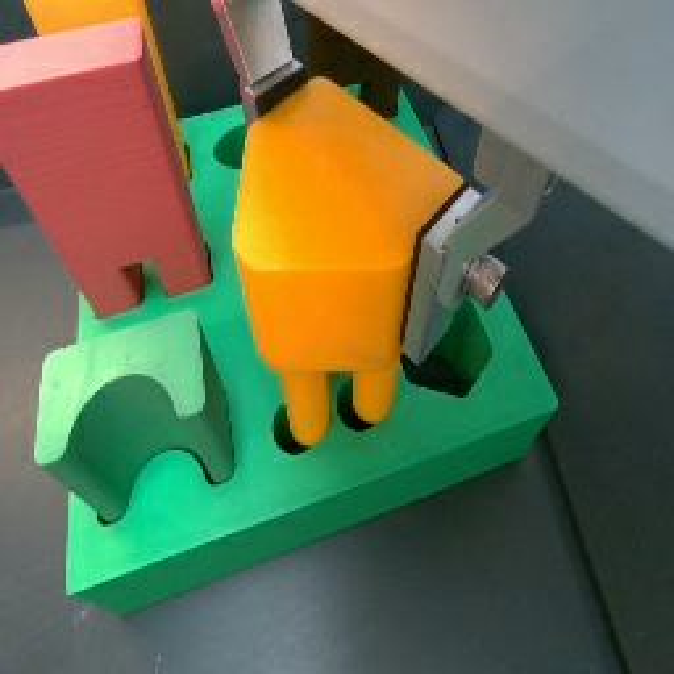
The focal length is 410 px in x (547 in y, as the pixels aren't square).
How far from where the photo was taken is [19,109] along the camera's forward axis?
0.150m

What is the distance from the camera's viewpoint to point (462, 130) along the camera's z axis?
33.9 cm

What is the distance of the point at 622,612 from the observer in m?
0.195

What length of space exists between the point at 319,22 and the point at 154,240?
0.446 feet

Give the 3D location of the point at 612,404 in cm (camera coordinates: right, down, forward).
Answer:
(15.0, 2.7, 21.6)

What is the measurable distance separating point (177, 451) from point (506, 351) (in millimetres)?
168

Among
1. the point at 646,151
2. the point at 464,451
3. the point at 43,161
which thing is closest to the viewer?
the point at 646,151

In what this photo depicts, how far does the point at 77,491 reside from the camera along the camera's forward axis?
15.6 cm

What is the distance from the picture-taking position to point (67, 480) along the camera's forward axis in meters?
0.148

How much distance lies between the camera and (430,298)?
115 millimetres

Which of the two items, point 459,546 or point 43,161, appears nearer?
point 43,161

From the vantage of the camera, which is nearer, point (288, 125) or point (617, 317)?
point (288, 125)

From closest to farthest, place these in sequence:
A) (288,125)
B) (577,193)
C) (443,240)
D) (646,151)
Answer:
(646,151) < (443,240) < (288,125) < (577,193)

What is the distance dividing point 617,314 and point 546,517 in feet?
0.302

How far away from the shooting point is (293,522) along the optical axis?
190 mm

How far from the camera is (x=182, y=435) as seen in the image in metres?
0.185

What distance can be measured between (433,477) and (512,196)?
14.2cm

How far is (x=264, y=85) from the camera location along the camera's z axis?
5.59 inches

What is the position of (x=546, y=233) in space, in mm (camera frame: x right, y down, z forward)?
(141, -51, 265)

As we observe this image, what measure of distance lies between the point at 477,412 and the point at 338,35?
183 millimetres

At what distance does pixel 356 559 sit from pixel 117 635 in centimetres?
12.4

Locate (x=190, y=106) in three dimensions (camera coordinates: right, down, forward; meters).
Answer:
(-0.115, -0.144, 0.339)

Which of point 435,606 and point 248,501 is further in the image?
point 435,606
